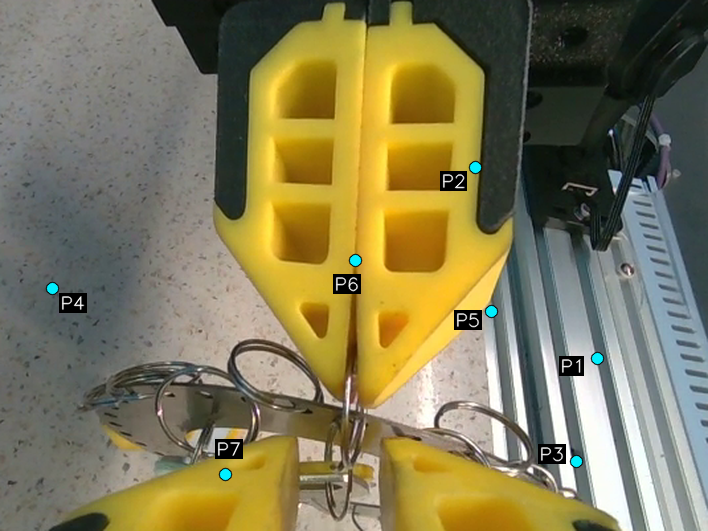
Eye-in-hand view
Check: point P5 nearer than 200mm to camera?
No
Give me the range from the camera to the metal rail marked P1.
332mm
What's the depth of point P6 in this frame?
85mm
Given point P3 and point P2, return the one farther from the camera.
Point P3
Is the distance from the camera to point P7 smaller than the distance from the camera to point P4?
Yes
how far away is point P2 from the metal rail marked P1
294mm
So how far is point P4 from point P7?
247mm
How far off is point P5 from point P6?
267mm
